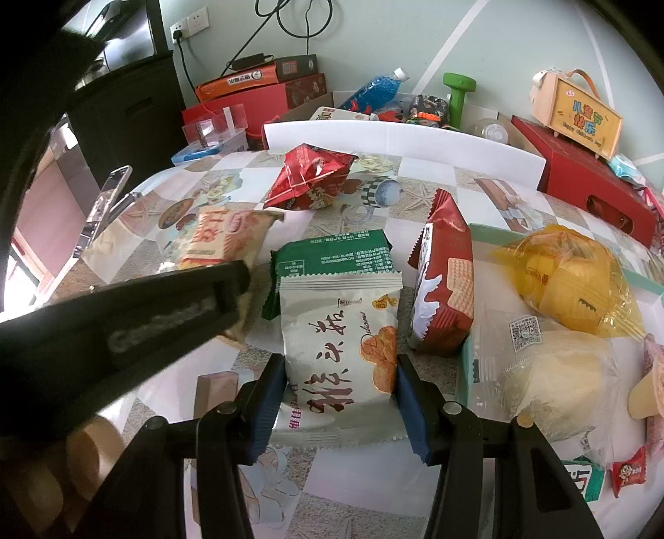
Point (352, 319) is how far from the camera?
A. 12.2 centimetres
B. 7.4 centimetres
A.
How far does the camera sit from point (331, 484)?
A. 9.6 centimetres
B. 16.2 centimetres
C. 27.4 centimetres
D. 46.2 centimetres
A.
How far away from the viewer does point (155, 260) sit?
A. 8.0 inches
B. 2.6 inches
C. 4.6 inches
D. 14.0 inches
A.
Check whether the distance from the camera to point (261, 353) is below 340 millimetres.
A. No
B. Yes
B.
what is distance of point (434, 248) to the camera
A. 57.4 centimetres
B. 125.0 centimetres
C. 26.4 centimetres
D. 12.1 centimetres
D.
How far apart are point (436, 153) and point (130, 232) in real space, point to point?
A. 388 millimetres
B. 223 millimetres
A.
